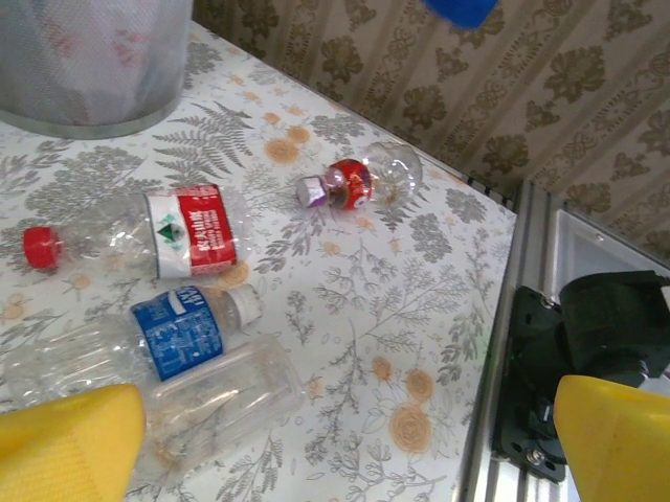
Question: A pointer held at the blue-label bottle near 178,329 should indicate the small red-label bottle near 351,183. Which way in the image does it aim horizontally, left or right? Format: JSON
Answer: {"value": "right"}

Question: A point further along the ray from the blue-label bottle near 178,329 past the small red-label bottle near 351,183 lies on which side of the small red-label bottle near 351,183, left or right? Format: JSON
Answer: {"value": "right"}

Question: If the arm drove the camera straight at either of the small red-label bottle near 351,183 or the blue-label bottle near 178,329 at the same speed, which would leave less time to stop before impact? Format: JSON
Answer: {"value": "the blue-label bottle"}

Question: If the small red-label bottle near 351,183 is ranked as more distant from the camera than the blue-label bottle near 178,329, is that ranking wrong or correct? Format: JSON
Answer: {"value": "correct"}

